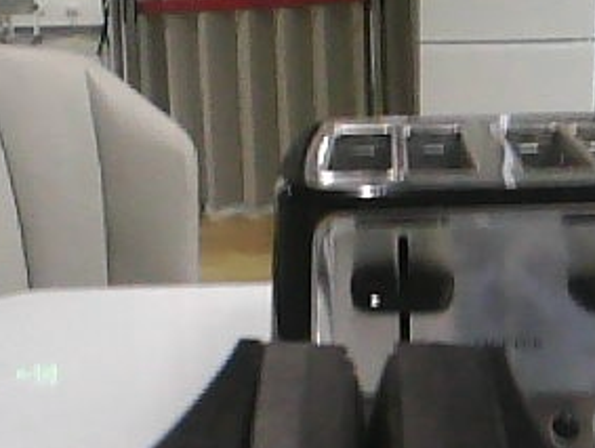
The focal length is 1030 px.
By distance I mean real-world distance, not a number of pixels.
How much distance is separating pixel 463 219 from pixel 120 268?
4.314ft

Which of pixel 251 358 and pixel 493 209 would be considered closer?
pixel 251 358

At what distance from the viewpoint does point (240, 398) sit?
10.3 centimetres

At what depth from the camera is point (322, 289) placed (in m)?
0.56

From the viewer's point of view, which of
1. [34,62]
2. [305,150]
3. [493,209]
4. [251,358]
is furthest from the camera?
[34,62]

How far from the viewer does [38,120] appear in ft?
5.58

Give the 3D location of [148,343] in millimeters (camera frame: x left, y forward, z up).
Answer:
(121, 856, -97)

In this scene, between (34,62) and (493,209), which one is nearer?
(493,209)

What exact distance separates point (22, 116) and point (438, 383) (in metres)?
1.66

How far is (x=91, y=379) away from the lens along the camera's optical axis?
78.6 centimetres

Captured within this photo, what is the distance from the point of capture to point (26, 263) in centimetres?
172.0

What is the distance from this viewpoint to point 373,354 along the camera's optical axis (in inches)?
22.23

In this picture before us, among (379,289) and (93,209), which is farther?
(93,209)

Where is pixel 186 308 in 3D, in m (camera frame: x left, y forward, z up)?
(0.099, 0.940, -0.075)

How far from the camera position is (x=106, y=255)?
178.4 cm

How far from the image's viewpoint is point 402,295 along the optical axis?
538 mm

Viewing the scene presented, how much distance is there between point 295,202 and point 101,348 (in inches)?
13.80

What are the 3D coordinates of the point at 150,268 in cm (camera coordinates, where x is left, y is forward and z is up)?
(25.1, 179.5, -7.5)

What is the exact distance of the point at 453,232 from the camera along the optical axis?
54.2cm

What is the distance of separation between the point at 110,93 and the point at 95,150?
9.9 centimetres

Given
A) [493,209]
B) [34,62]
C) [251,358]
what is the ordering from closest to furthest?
[251,358], [493,209], [34,62]

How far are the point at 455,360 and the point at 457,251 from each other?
1.444 ft

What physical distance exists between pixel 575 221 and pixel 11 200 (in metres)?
1.30
